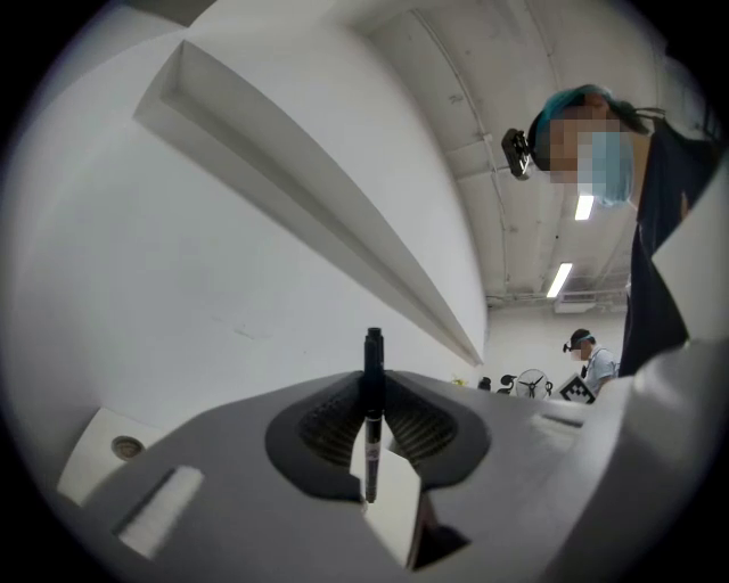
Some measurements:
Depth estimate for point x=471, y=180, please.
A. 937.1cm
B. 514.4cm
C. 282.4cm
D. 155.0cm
D
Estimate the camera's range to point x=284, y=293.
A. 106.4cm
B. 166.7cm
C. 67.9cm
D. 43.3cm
D
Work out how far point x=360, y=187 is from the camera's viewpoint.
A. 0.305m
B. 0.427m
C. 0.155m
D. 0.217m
B
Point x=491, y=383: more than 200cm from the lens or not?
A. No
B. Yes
B
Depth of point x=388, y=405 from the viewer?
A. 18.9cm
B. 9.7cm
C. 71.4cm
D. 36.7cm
B
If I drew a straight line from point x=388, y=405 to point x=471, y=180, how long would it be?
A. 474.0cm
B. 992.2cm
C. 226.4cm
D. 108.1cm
C
